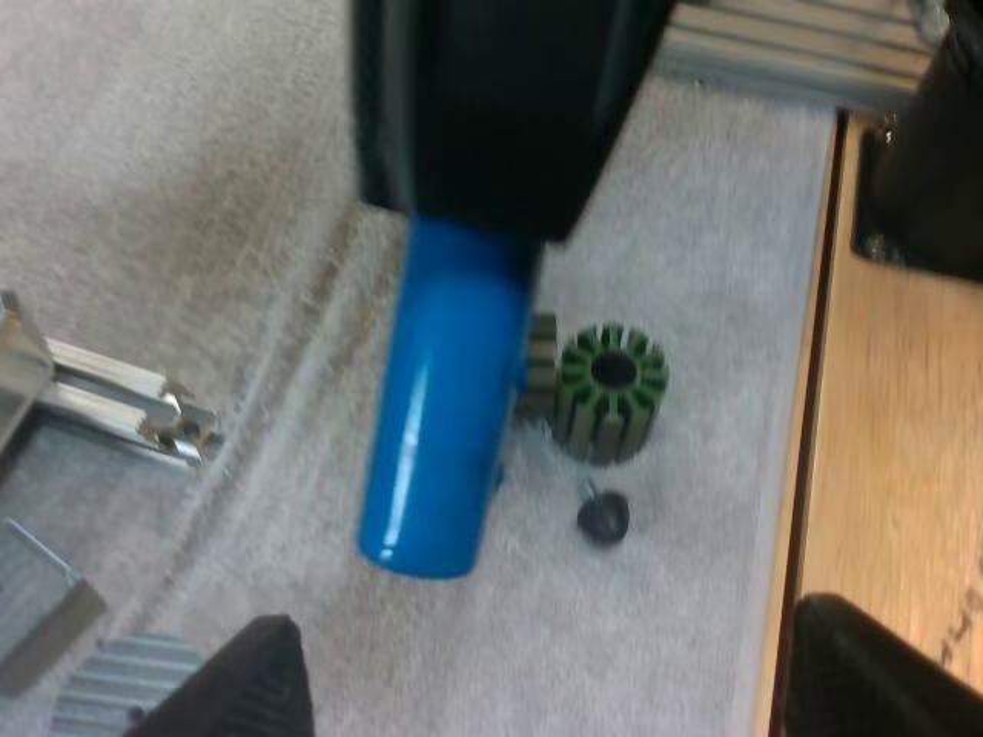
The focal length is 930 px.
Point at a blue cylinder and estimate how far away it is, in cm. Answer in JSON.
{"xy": [469, 280], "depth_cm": 11.6}
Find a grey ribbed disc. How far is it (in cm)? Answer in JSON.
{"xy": [134, 671], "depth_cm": 28.7}
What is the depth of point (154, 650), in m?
0.29
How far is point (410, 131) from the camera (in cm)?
9.6
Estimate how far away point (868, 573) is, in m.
0.34
